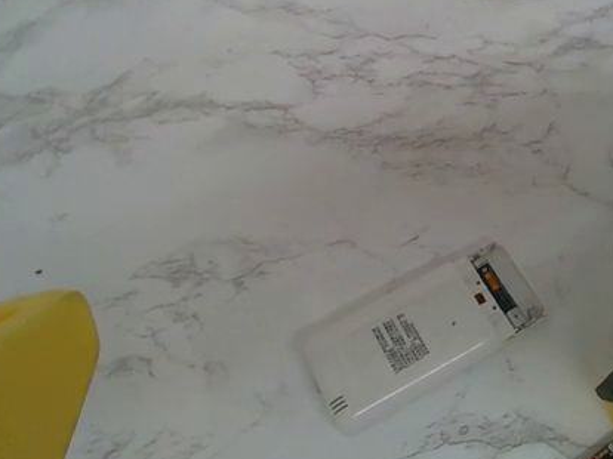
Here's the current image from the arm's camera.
The Euclidean distance from the gripper fingertips to the remote located at (421,341) is 22 cm.
